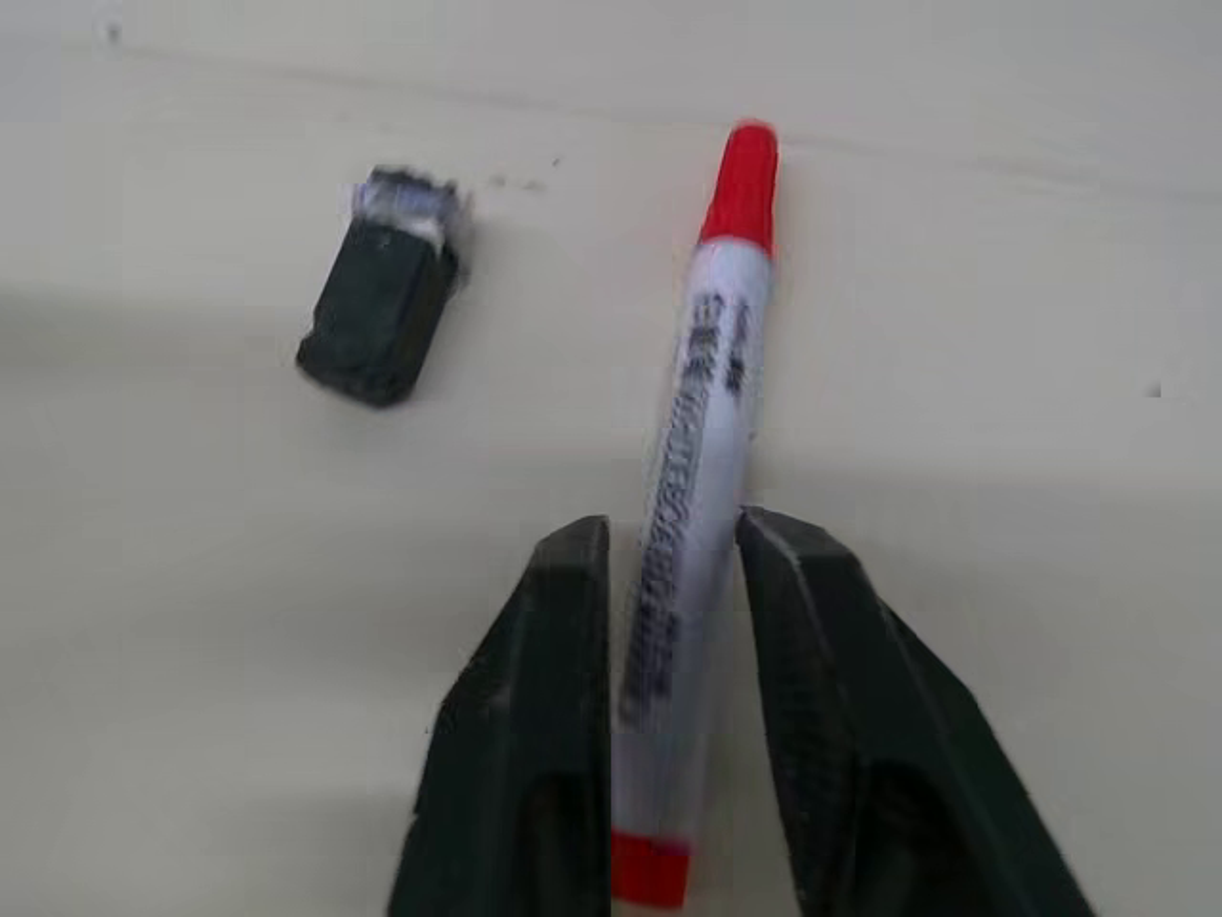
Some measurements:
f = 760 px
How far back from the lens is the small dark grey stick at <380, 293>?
12.3 centimetres
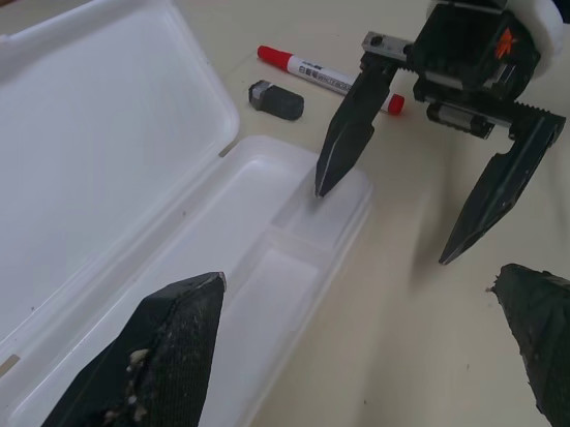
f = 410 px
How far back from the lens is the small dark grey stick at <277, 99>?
28.2 centimetres
